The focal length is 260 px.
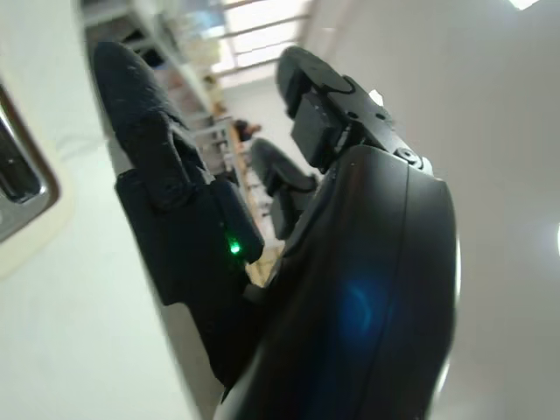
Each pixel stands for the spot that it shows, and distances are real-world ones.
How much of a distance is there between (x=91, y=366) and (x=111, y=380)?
0.151 feet

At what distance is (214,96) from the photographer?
195.7cm

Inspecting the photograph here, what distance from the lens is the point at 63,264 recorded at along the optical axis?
37.2 cm

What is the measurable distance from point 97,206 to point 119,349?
246 millimetres

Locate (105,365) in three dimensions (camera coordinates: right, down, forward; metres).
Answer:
(-0.247, 0.239, 0.389)

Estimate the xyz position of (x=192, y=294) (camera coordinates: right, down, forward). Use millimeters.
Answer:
(-21, 24, 70)

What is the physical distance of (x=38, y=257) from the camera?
0.338 m

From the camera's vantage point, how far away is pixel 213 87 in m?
1.865

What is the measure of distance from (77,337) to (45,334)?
52mm

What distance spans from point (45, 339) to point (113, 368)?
129 millimetres

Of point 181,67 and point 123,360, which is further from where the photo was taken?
point 181,67

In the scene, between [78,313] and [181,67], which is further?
[181,67]

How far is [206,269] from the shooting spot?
2.78 inches

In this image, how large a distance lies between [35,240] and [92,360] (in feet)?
1.001

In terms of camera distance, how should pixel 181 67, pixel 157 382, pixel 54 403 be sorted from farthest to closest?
pixel 181 67 → pixel 157 382 → pixel 54 403

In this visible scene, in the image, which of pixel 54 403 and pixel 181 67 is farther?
pixel 181 67

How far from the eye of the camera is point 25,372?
0.904ft

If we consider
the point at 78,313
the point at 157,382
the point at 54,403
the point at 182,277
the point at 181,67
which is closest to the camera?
the point at 182,277

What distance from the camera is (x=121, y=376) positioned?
1.343ft

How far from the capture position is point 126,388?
0.411 m

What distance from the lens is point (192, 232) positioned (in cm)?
7.2

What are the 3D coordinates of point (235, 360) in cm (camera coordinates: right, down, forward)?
(-0.9, 4.0, 6.8)
